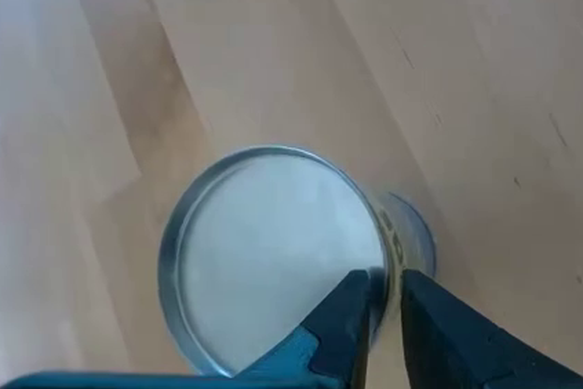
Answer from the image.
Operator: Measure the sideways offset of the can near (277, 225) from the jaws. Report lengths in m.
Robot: Left: 0.027 meters
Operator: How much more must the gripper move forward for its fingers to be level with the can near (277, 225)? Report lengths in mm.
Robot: 15 millimeters
